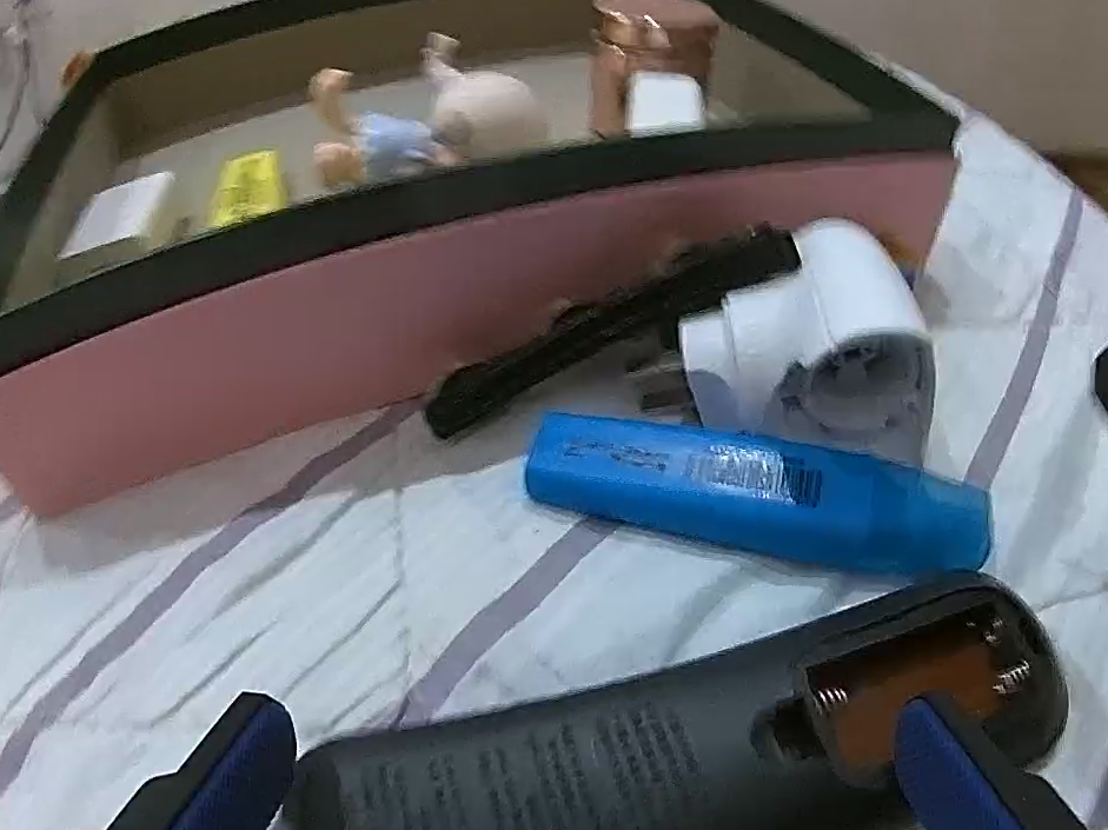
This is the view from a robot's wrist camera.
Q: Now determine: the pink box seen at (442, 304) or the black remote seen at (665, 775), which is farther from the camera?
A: pink box
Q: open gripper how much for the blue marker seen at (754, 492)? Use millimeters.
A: 26
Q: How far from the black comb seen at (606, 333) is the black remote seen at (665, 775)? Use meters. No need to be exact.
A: 0.10
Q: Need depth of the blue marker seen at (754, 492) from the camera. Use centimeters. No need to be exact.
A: 15
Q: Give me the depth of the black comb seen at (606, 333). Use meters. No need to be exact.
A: 0.17
